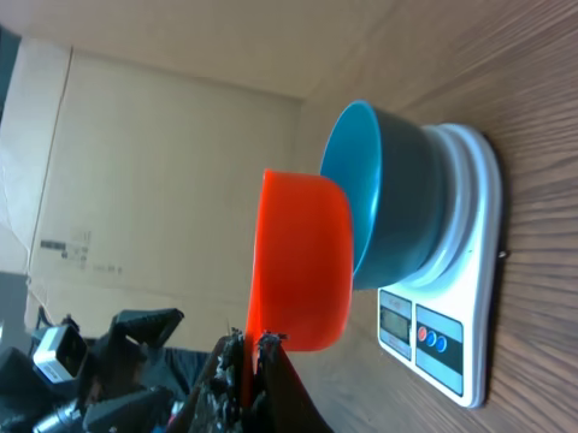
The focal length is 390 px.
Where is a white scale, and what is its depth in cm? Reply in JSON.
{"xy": [432, 306], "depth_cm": 32.3}
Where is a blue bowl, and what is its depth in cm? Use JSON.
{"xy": [381, 162], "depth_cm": 26.6}
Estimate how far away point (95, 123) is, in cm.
107.4
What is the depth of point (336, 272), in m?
0.115
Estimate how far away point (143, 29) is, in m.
0.818
